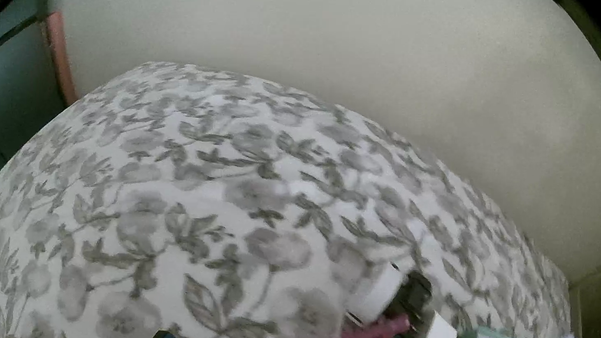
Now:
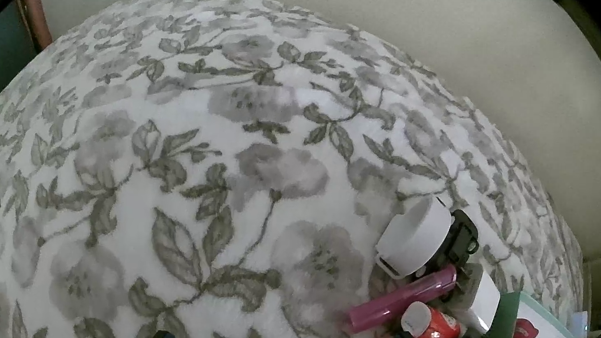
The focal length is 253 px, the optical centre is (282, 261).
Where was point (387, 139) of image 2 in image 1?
[360, 218]
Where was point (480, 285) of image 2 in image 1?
[433, 327]
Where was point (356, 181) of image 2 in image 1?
[333, 255]
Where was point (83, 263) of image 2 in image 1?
[128, 309]
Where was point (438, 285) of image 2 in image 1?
[394, 328]
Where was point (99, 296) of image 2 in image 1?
[141, 334]
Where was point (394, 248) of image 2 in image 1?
[358, 304]
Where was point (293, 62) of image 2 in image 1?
[288, 152]
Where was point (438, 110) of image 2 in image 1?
[409, 182]
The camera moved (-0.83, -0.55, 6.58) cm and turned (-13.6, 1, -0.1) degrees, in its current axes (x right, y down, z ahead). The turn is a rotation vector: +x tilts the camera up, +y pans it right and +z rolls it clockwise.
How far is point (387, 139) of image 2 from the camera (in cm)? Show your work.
Match in image 1: (360, 218)
Lens distortion: too large to triangulate
Estimated depth ≈ 18.8 cm
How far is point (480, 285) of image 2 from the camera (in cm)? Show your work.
Match in image 1: (433, 327)
Lens distortion: too large to triangulate
Estimated depth ≈ 13.7 cm
